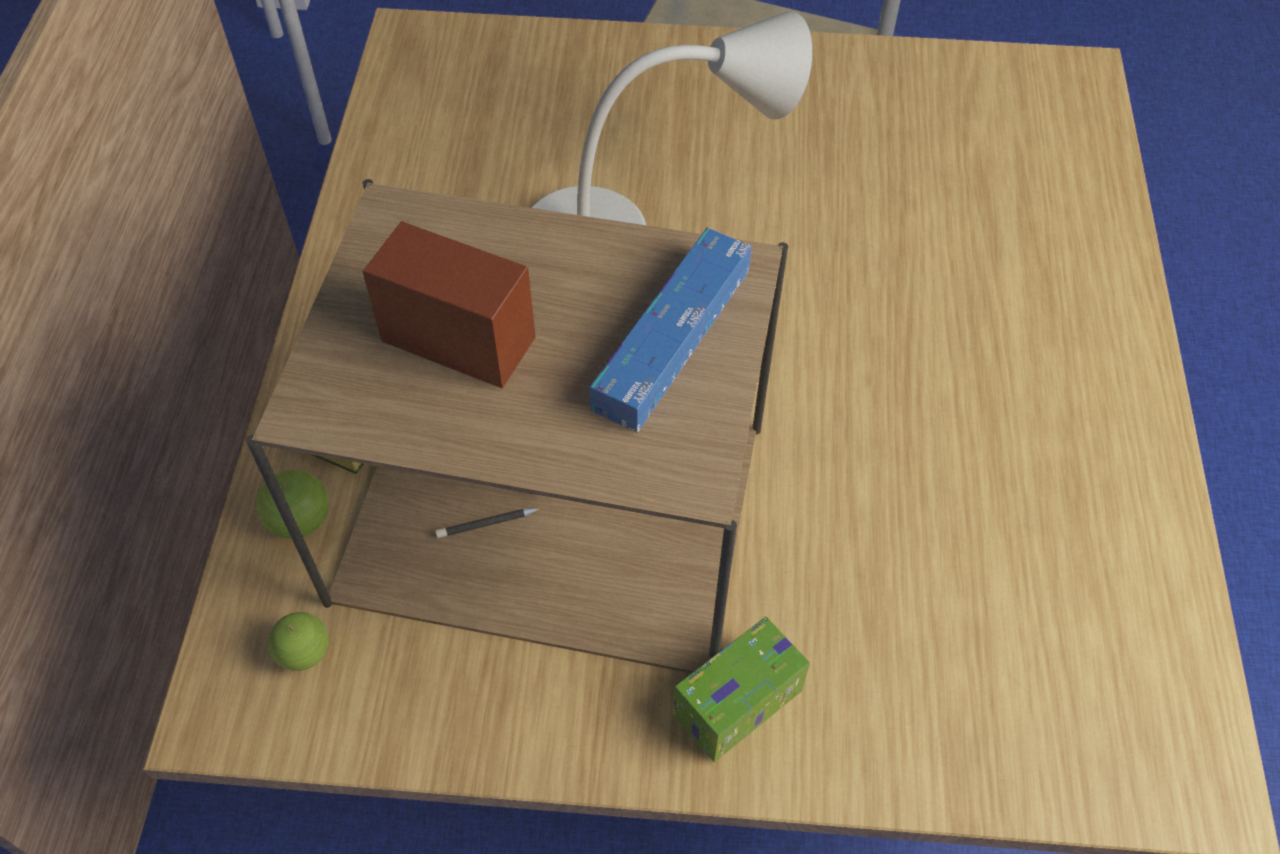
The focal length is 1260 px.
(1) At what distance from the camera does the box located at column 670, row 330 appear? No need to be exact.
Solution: approximately 1.1 metres
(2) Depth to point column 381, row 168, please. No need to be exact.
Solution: approximately 1.7 metres
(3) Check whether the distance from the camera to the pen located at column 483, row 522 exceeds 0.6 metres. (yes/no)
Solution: yes
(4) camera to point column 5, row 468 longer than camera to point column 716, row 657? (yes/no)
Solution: yes
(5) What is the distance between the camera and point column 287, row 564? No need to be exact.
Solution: approximately 1.4 metres
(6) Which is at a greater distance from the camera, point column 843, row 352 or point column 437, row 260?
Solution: point column 843, row 352
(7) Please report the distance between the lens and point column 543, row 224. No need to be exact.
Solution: approximately 1.2 metres
